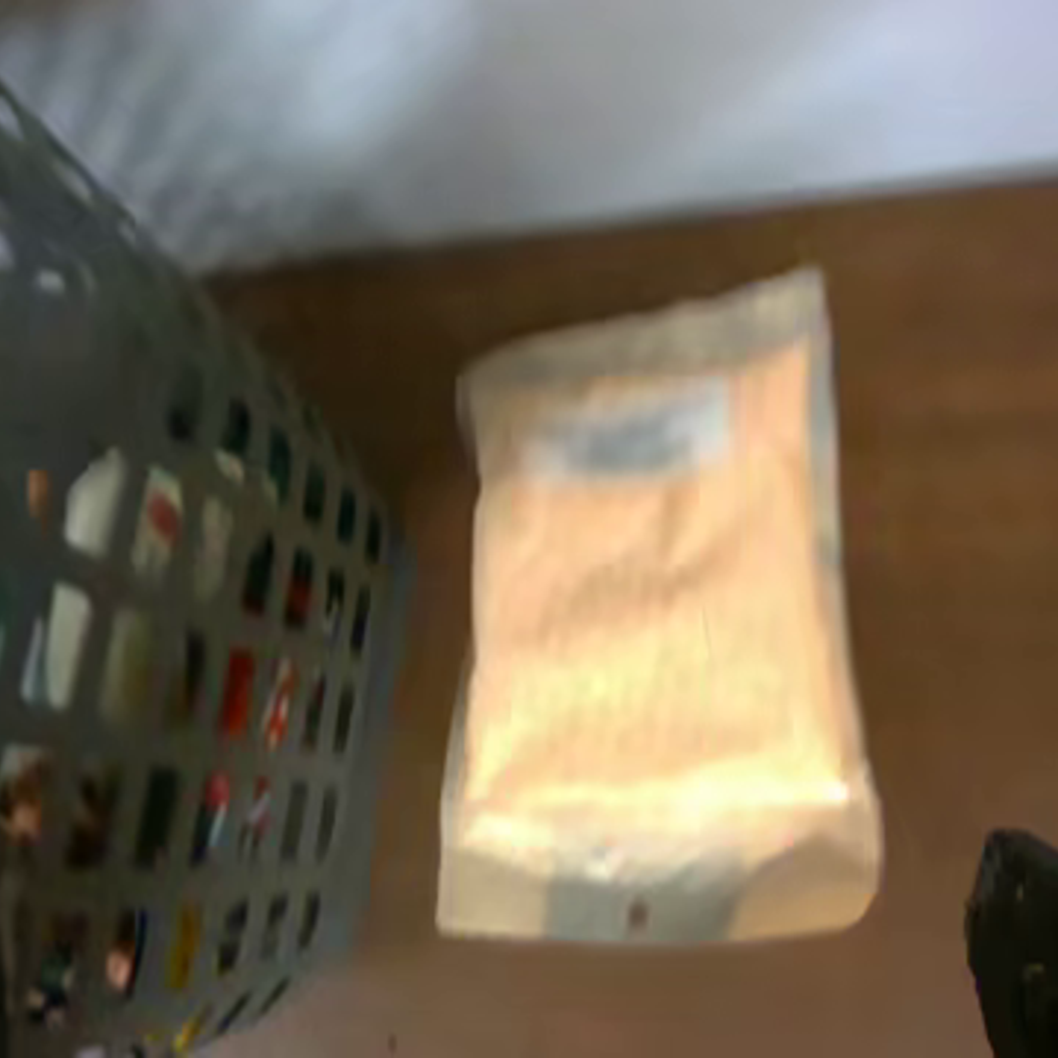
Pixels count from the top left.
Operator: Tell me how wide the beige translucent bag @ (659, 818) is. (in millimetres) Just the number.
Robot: 132
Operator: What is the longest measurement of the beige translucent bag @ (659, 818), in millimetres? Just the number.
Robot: 231
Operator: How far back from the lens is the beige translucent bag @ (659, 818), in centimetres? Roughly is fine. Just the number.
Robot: 32
